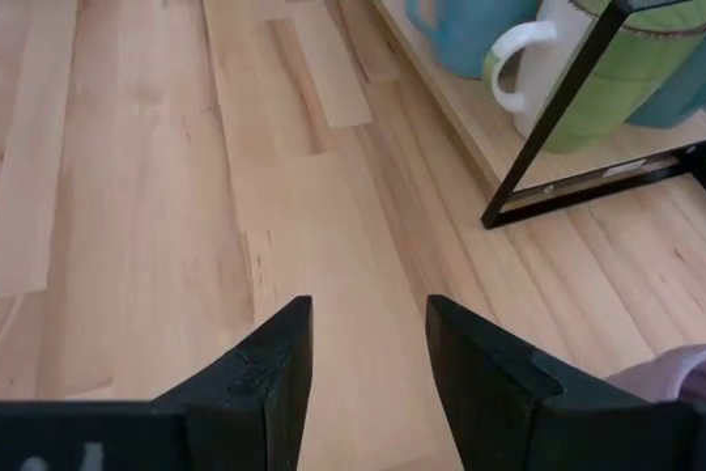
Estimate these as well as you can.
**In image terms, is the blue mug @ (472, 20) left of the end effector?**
no

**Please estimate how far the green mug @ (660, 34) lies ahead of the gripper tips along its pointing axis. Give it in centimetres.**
14.7 centimetres

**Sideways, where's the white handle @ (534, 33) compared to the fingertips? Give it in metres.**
0.108 metres right

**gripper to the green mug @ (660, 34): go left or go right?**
right

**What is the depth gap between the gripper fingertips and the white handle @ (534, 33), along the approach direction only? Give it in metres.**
0.180 metres

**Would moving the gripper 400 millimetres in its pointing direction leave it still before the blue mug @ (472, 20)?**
no

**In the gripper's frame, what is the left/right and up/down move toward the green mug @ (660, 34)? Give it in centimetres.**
16.0 centimetres right / 7.8 centimetres up

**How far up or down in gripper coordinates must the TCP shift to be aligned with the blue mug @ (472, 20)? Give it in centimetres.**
9.7 centimetres up

